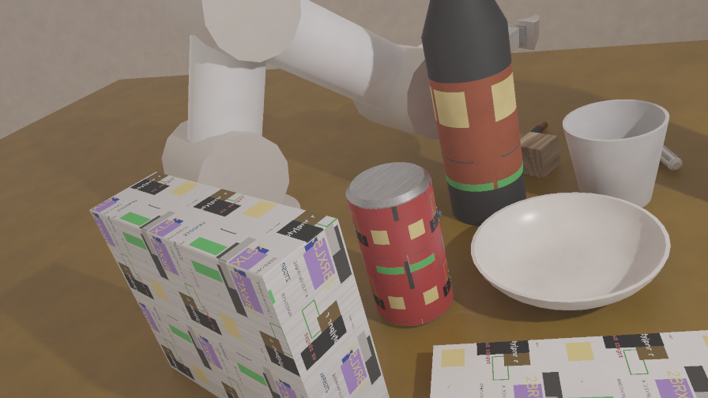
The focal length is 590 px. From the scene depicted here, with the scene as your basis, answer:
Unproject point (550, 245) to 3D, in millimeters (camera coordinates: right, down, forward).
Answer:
(175, 42, 528)

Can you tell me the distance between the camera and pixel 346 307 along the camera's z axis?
0.359 metres

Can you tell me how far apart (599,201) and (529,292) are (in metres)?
0.113

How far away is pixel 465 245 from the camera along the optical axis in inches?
22.22

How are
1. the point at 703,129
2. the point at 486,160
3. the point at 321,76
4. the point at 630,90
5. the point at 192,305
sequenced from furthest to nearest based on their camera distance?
the point at 630,90 > the point at 703,129 > the point at 321,76 > the point at 486,160 > the point at 192,305

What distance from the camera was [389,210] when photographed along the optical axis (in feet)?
1.398

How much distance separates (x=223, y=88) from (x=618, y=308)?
1.262 ft

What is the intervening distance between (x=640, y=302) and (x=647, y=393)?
0.103 metres

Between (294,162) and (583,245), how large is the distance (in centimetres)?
43.0

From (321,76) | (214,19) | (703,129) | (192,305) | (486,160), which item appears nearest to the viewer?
(192,305)

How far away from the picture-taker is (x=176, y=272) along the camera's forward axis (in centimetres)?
38.3

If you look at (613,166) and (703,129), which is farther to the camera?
(703,129)

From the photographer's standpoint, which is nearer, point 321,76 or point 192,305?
point 192,305

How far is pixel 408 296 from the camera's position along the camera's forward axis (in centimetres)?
46.4

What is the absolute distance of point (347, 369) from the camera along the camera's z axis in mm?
370

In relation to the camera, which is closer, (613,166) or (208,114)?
(613,166)

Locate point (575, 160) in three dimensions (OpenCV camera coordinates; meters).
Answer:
(0.206, -0.036, 0.551)

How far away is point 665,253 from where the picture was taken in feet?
1.442

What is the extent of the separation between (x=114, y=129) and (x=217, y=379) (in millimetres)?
863

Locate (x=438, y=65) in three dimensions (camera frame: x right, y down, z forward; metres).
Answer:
(0.074, -0.117, 0.518)

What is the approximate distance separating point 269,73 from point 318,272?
997 mm

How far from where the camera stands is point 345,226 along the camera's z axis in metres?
0.647

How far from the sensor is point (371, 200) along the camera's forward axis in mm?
430
